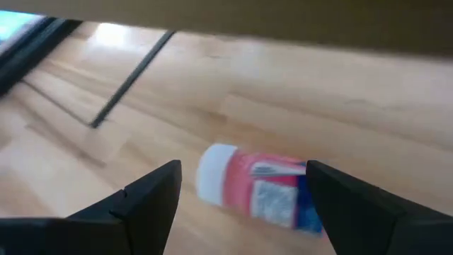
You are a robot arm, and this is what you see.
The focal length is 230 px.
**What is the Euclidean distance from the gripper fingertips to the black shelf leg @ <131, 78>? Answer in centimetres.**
20.0 centimeters

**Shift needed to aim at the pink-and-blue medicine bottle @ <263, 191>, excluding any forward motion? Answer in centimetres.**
right 1.0 centimeters / down 1.7 centimeters

